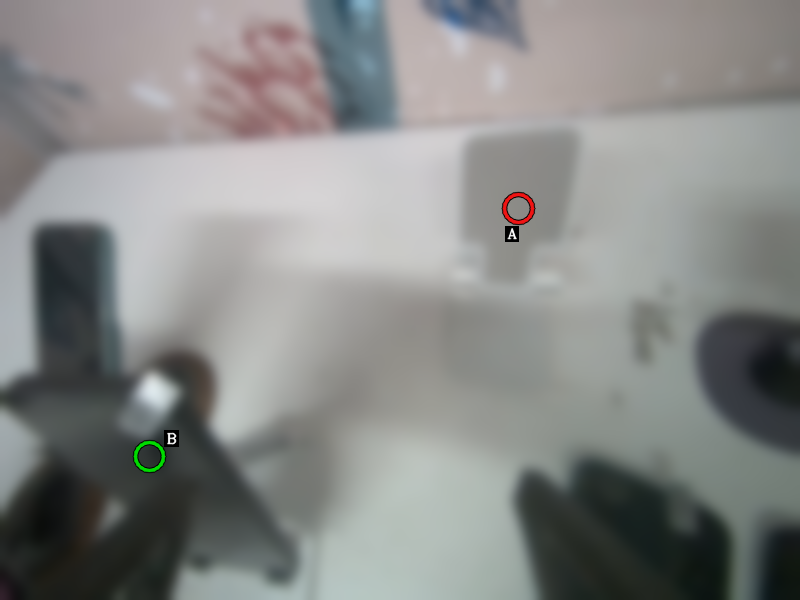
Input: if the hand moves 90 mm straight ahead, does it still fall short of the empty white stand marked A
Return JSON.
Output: {"answer": true}
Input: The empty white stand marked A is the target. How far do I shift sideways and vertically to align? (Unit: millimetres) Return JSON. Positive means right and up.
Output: {"right_mm": 98, "up_mm": 40}
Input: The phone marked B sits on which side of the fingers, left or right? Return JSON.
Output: {"answer": "left"}
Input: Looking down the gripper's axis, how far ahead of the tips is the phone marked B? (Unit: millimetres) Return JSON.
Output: {"answer_mm": 21}
